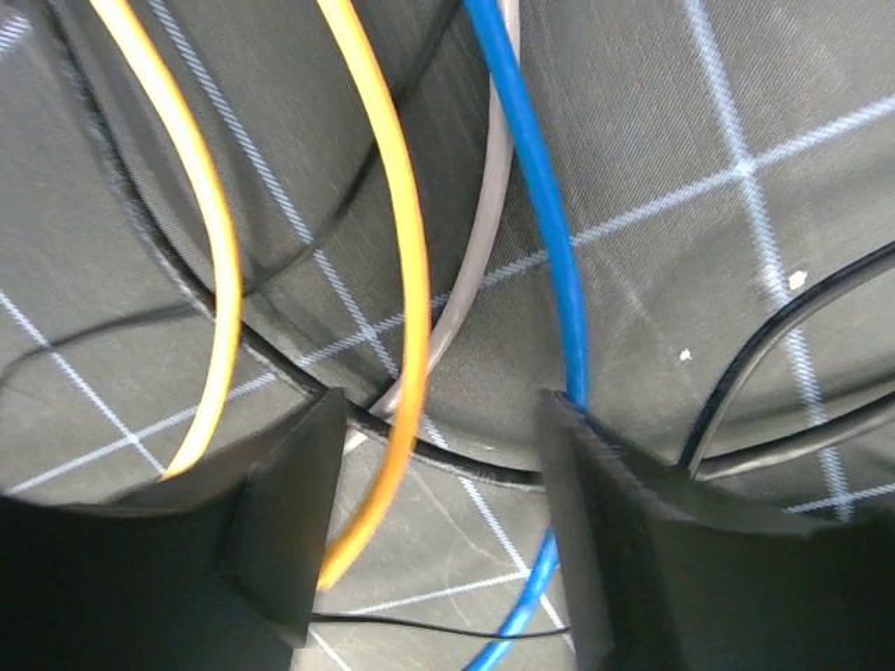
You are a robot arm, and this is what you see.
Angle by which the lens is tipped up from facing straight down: 30°
